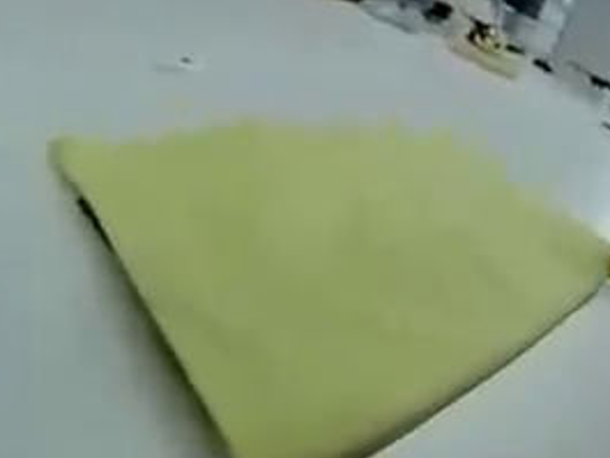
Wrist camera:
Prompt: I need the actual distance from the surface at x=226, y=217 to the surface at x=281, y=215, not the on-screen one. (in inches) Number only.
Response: 1.3

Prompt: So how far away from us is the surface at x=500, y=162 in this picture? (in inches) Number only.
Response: 19.3

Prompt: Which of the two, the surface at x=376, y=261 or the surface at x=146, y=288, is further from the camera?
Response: surface at x=376, y=261

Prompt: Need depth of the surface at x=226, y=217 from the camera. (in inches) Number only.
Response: 9.5

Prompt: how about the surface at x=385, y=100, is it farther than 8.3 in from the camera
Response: Yes.

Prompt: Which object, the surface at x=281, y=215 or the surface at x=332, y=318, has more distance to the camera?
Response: surface at x=281, y=215

